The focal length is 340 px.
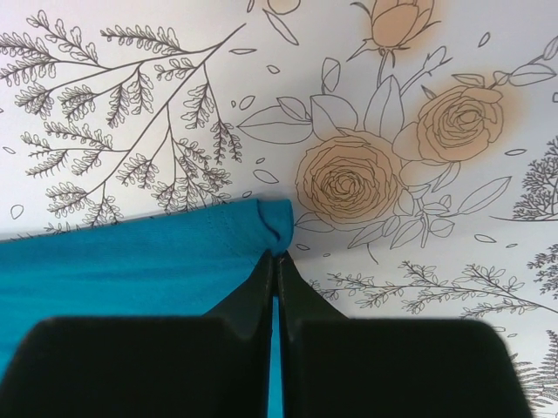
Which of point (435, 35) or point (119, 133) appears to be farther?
point (119, 133)

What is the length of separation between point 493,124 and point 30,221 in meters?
0.20

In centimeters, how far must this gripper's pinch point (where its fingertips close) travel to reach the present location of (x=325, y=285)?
2.9

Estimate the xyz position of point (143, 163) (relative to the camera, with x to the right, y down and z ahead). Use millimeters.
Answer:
(-53, -19, 134)

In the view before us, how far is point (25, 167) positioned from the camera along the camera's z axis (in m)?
0.14

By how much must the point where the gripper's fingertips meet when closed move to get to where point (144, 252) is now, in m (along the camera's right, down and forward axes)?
(-0.061, -0.001, 0.009)

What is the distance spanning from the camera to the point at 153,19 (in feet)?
0.34

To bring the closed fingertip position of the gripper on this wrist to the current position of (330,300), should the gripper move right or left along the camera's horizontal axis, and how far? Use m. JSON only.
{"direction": "right", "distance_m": 0.026}

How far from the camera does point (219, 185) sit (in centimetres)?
13.5

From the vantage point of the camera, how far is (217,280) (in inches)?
6.46

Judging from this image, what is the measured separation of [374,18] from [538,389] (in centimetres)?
21.3

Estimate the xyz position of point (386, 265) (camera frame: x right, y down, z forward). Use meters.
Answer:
(0.047, 0.023, 0.149)

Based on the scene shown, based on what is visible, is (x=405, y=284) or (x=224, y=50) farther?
(x=405, y=284)

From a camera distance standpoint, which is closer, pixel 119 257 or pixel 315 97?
pixel 315 97

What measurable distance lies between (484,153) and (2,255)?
0.22 meters

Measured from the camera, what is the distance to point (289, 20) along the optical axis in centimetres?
9.9

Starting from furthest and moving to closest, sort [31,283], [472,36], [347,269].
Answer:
1. [31,283]
2. [347,269]
3. [472,36]

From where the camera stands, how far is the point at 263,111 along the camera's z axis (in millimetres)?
116

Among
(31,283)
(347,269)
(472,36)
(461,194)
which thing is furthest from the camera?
(31,283)

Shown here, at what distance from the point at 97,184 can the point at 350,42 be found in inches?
4.43

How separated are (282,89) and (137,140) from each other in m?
0.06

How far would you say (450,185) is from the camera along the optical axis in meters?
0.12

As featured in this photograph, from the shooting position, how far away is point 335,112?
0.371 ft

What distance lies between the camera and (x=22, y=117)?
128 mm

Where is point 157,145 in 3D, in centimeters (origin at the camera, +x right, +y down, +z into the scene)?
(-4.6, -2.5, 12.8)

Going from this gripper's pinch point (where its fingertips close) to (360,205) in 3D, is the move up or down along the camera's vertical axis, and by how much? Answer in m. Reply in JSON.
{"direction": "up", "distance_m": 0.022}

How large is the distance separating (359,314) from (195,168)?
0.347 ft
